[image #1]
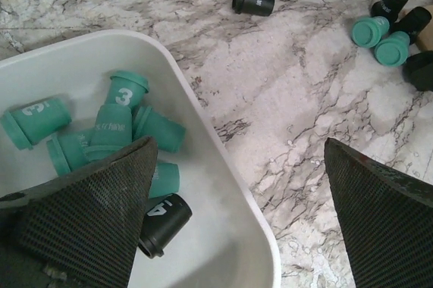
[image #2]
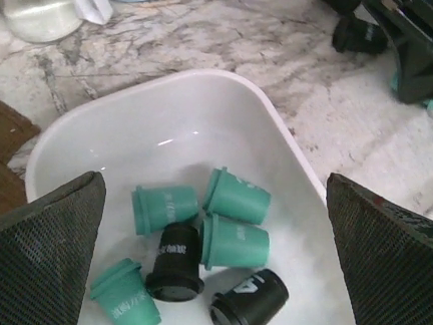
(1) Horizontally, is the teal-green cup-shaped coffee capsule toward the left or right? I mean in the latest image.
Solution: left
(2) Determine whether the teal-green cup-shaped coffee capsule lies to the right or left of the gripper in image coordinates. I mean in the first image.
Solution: left
